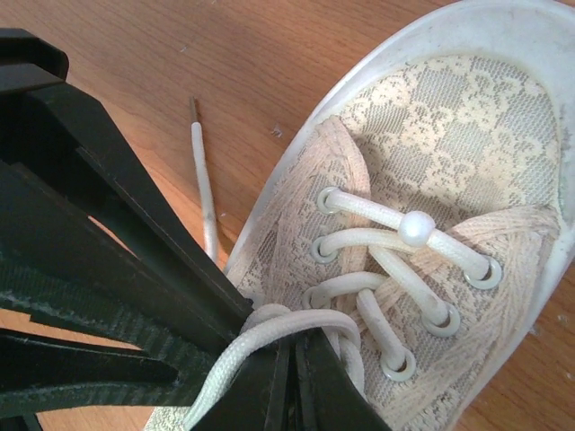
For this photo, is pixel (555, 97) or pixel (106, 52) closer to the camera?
pixel (555, 97)
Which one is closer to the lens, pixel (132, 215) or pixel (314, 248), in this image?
pixel (132, 215)
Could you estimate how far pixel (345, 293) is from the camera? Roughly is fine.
0.10 meters
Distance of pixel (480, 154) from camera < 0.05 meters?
no
